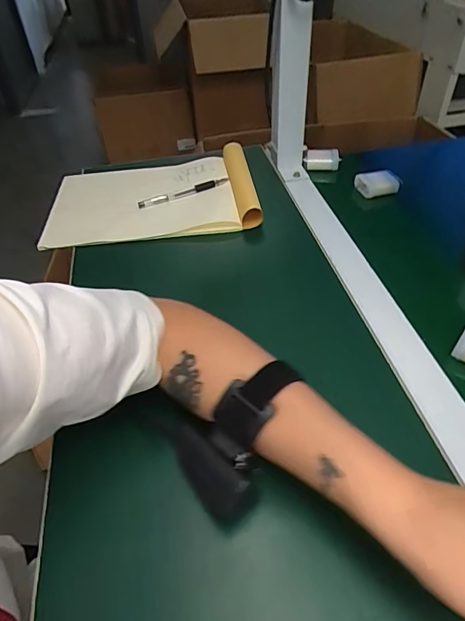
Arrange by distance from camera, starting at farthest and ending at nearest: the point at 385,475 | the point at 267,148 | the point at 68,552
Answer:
the point at 267,148, the point at 68,552, the point at 385,475

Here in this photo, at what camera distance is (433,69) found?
151.8 centimetres

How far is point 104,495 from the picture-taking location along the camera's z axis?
1.084ft

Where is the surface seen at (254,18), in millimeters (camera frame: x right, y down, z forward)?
(71, -947, 1375)

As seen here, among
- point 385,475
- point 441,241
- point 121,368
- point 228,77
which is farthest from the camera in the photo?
point 228,77

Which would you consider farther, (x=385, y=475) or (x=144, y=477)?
(x=144, y=477)

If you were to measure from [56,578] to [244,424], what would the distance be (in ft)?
0.592

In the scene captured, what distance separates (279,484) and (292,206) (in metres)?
0.370

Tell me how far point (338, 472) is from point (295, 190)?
49.0 centimetres

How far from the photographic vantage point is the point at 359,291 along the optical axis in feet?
2.525

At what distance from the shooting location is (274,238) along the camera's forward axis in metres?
0.521

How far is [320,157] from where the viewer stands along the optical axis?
2.094ft

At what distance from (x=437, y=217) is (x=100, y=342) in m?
0.800

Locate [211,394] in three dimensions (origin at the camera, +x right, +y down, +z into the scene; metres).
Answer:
(-0.014, 0.058, 0.293)

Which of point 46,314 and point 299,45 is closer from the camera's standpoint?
point 46,314

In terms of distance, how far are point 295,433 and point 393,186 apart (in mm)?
446

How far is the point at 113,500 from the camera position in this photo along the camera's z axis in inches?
12.80

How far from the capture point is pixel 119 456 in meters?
0.340

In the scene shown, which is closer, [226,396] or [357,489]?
[357,489]

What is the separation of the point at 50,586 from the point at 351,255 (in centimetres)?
61.4

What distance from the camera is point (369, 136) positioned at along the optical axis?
1.172 m

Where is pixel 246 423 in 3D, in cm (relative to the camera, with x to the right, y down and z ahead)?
(0.9, 7.3, 27.6)

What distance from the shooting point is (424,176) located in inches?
30.53
